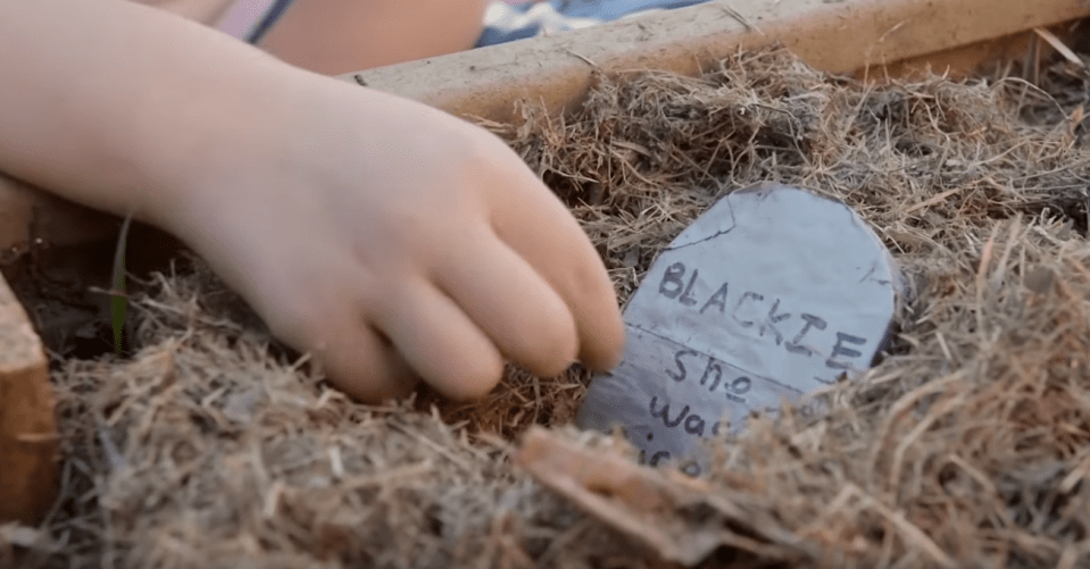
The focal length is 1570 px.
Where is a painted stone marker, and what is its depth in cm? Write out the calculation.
Pixel: (745, 319)
Edges: (588, 428), (870, 228)
Size in the image = sqrt((870 - 588)**2 + (428 - 228)**2) = 346 px
Real size ~ 8.2 cm
Distance from the camera = focal length * real size / size in the image = 1570 * 8.2 / 346 = 37.2 cm
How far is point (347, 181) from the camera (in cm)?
32.5
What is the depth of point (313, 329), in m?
0.326
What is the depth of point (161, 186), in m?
0.336
